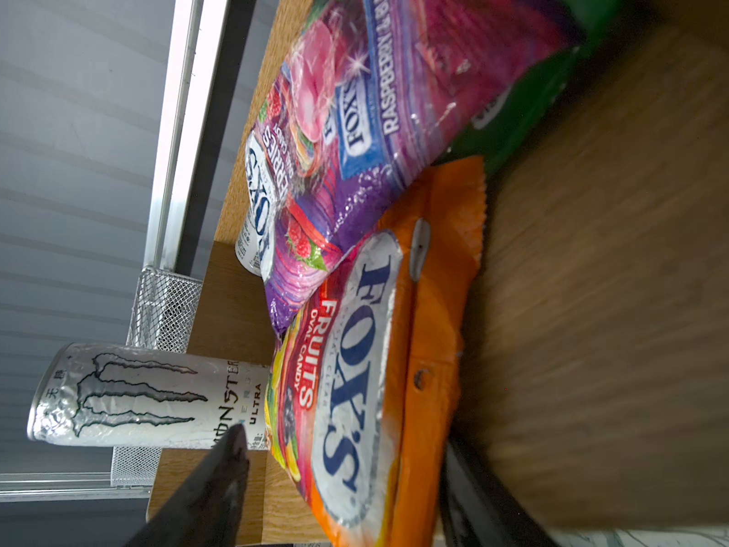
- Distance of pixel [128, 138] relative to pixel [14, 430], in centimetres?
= 67.8
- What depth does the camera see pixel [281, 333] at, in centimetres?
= 15.9
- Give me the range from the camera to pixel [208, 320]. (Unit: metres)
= 0.280
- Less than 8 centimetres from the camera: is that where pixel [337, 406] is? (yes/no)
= no
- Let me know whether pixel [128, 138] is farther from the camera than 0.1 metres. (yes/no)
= yes
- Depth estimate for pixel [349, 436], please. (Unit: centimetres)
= 10.2
